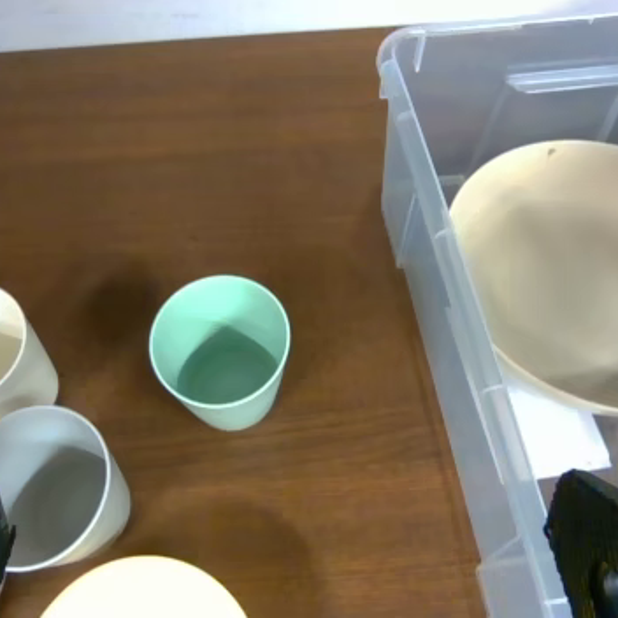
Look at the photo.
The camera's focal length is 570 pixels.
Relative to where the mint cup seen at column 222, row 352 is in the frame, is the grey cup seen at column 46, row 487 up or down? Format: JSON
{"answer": "down"}

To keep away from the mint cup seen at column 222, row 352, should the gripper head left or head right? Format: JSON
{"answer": "right"}

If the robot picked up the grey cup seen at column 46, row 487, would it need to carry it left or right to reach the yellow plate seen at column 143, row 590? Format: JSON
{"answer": "right"}

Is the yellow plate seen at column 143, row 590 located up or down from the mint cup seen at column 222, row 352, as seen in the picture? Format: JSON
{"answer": "down"}

